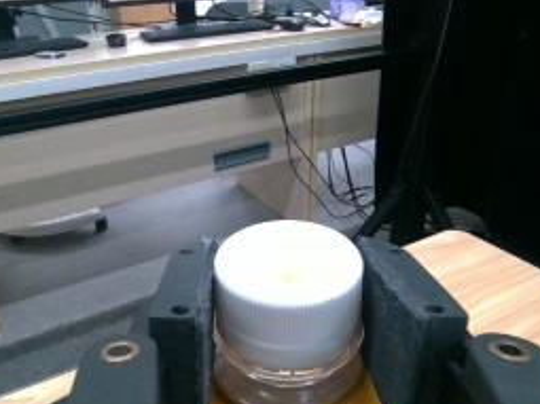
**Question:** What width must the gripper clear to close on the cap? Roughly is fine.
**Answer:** approx. 1 in

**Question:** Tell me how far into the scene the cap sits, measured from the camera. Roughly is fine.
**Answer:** approx. 4 in

